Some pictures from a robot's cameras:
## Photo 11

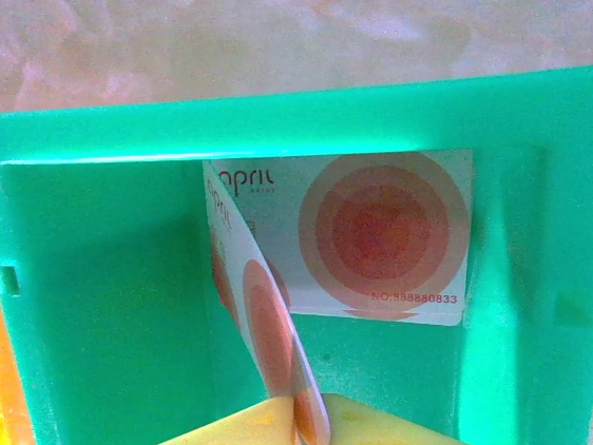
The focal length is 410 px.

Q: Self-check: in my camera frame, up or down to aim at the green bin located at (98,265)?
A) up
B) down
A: A)
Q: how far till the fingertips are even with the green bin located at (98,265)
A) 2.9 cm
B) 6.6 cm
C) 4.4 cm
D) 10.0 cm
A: A)
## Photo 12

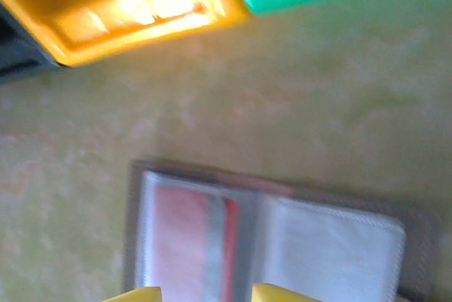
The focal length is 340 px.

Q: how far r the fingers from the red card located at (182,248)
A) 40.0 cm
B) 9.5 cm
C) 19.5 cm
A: B)
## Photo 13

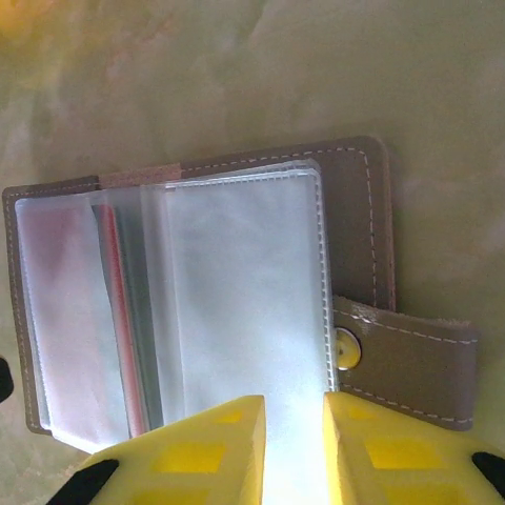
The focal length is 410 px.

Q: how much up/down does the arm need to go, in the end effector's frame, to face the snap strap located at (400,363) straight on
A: Up by 1.5 cm
